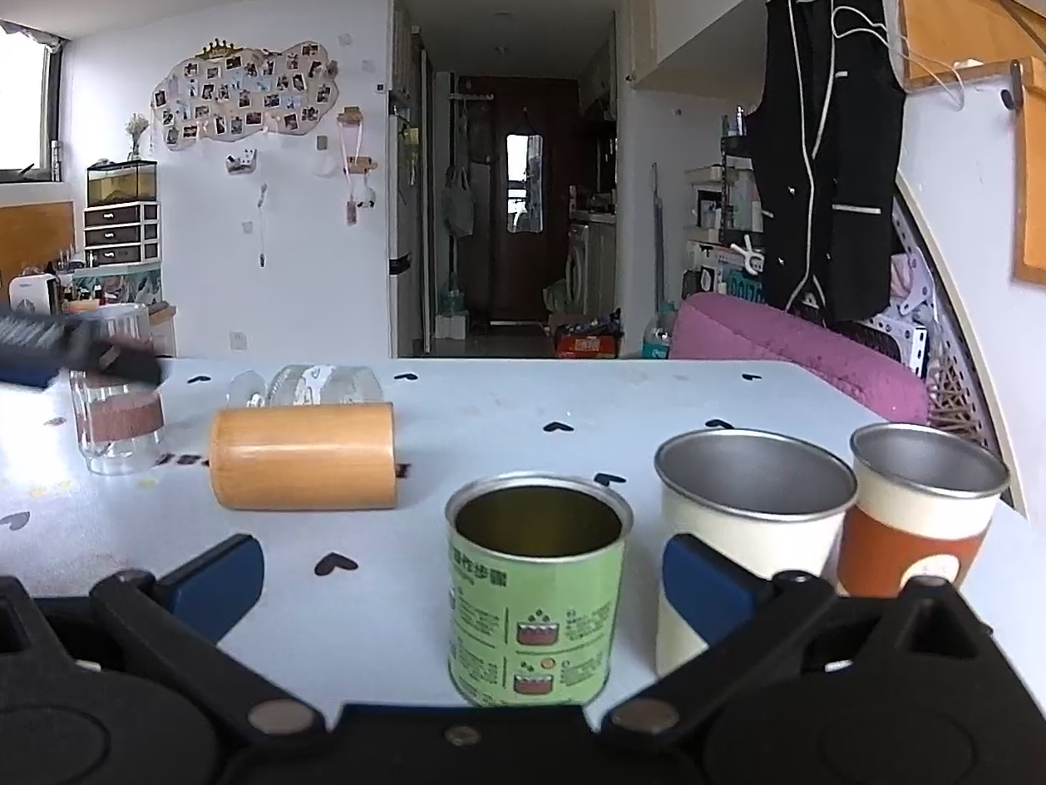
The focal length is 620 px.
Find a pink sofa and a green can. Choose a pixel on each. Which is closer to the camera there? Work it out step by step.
Pink sofa: pixel (796, 350), depth ≈ 85.1 cm
Green can: pixel (535, 595), depth ≈ 21.3 cm
Comparison: 21.3 < 85.1
Answer: green can
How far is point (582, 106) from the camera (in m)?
4.256
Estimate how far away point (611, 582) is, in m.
0.221
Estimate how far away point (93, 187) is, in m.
2.470
